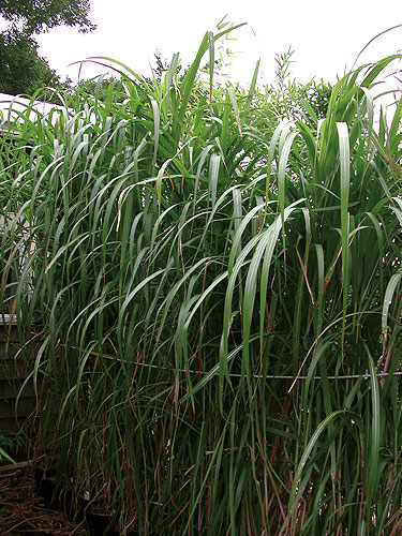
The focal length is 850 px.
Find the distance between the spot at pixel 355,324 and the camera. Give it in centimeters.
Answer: 343.4 centimeters
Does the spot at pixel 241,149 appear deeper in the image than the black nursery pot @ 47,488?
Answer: Nope
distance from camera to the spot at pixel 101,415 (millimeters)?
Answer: 4397 millimeters
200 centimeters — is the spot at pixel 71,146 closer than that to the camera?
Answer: Nope
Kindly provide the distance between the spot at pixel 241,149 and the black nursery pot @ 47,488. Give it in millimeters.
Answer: 2353 millimeters
